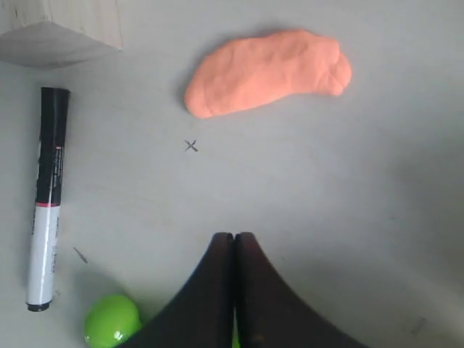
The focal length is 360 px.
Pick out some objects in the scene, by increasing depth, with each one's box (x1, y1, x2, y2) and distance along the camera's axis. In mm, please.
1. wooden block: [0, 0, 123, 67]; 179 mm
2. orange clay lump: [185, 30, 352, 119]; 187 mm
3. green ball: [85, 295, 141, 348]; 199 mm

